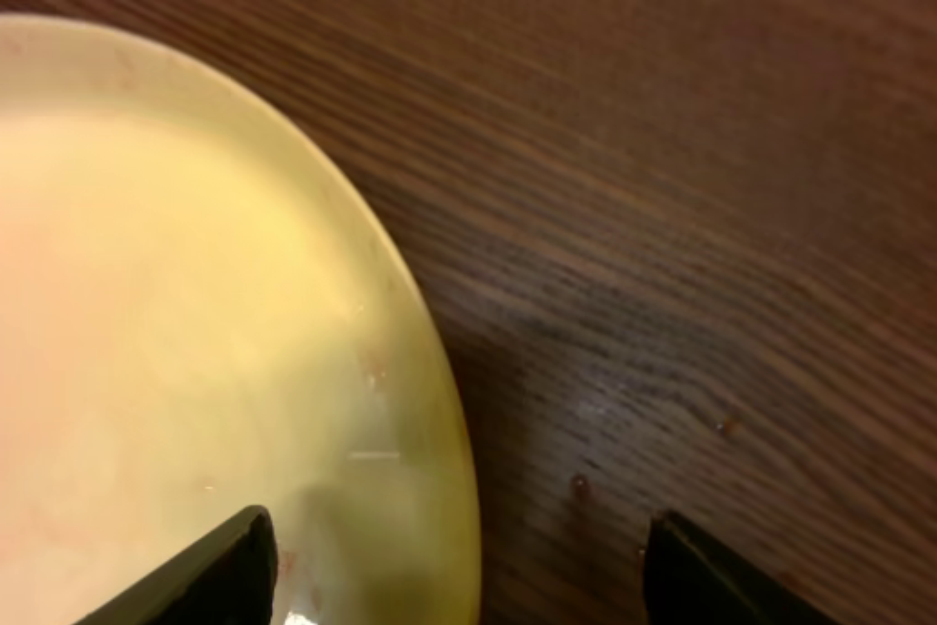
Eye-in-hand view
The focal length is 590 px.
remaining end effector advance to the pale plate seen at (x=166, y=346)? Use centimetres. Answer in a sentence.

Counting only the direction the gripper points, the pale plate seen at (x=166, y=346) is ahead of the jaw tips by 4.5 cm.

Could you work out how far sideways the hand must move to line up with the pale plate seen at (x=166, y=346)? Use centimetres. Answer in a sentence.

Lining my fingers up with the pale plate seen at (x=166, y=346) takes a sideways move of 6.5 cm left.

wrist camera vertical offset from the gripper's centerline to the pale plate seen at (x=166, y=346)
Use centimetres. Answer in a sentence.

In the gripper's frame, the pale plate seen at (x=166, y=346) sits relative to its pointing line, up or down, at 1.2 cm up.

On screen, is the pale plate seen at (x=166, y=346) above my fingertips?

Yes.

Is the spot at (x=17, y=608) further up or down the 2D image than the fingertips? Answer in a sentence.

In the 2D image, the spot at (x=17, y=608) appears further down.

